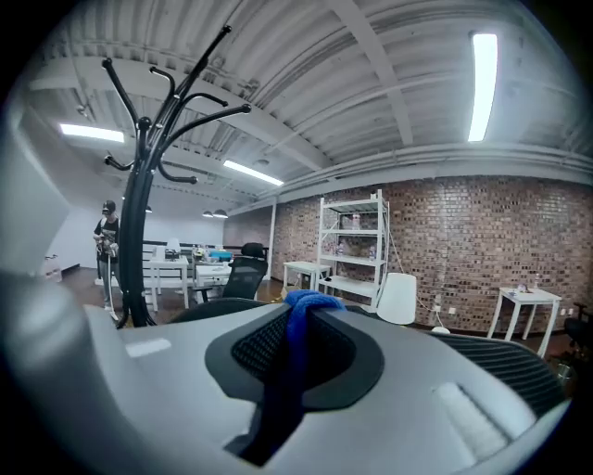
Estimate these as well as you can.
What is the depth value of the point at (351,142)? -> ~212.1 cm
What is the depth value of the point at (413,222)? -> ~185.4 cm
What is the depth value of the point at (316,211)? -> ~329.1 cm
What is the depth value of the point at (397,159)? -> ~174.7 cm
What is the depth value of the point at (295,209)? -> ~382.5 cm
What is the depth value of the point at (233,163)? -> ~207.0 cm
